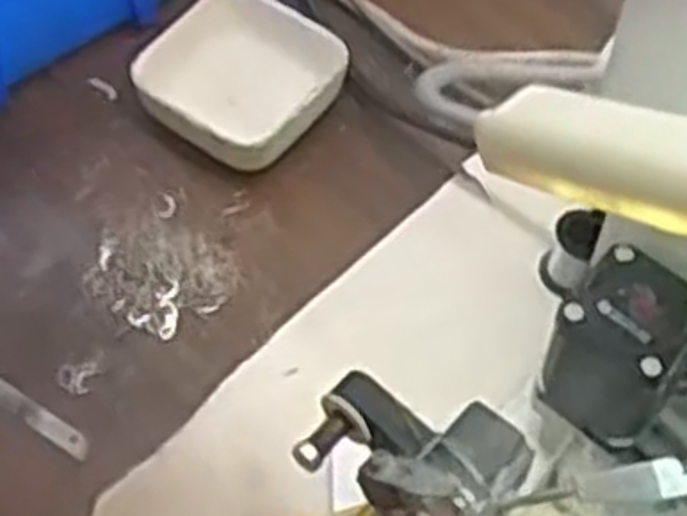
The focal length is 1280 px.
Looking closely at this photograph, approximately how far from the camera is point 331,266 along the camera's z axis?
0.58 m

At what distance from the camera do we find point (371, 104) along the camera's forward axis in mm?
640

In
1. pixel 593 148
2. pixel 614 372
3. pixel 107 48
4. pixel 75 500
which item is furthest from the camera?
pixel 107 48

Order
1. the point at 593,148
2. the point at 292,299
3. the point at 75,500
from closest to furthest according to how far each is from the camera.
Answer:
the point at 593,148 → the point at 75,500 → the point at 292,299

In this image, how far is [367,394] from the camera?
1.302ft

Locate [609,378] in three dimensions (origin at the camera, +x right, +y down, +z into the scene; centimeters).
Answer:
(9.2, 4.1, 44.5)

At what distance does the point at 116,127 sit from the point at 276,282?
0.11m

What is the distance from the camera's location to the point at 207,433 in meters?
0.52

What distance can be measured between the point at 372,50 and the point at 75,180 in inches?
6.68

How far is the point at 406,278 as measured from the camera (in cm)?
57.4

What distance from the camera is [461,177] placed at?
0.60m

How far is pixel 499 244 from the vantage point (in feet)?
1.91

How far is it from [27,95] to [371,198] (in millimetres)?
173

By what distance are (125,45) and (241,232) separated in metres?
0.12

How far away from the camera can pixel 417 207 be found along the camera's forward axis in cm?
59.5

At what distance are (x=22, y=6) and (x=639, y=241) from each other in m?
0.33

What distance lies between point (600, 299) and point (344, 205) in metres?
0.18

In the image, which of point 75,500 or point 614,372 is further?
point 75,500

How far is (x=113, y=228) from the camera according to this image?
58.5cm

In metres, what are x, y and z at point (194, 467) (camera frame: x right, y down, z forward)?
(-0.059, 0.083, 0.519)

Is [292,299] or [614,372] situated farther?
[292,299]

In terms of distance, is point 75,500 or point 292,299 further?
point 292,299

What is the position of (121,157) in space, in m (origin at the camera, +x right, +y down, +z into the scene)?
(-0.104, -0.047, 0.600)
